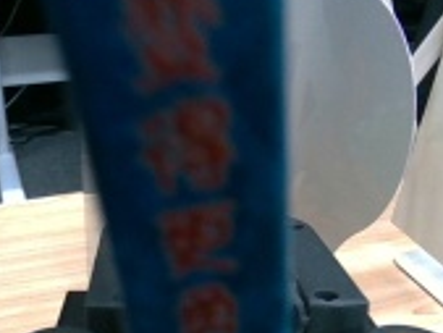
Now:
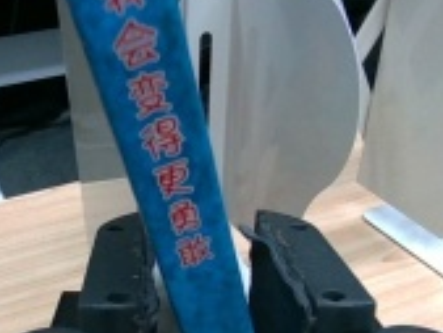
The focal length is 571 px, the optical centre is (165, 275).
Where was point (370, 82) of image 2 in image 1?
[419, 113]
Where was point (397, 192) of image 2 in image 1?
[435, 238]
